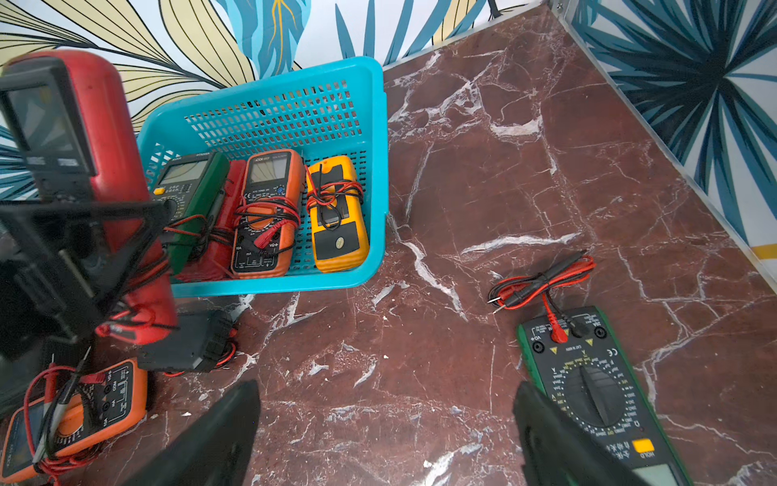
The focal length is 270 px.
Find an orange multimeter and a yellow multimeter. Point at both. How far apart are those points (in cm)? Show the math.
Orange multimeter: pixel (268, 221), depth ≈ 35.3 cm
Yellow multimeter: pixel (336, 193), depth ≈ 34.5 cm
Gap in the image plane ≈ 9.5 cm
Depth gap = 35.3 − 34.5 = 0.8 cm
Total distance = √(gap in the image plane² + depth gap²) = √(9.5² + 0.8²) = 9.5 cm
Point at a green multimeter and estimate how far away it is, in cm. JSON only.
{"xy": [581, 371], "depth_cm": 24.3}
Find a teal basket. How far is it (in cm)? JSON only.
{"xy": [314, 110], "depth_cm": 38.4}
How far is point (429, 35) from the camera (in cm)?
47.1
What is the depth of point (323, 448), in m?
0.297
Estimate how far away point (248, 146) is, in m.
0.437
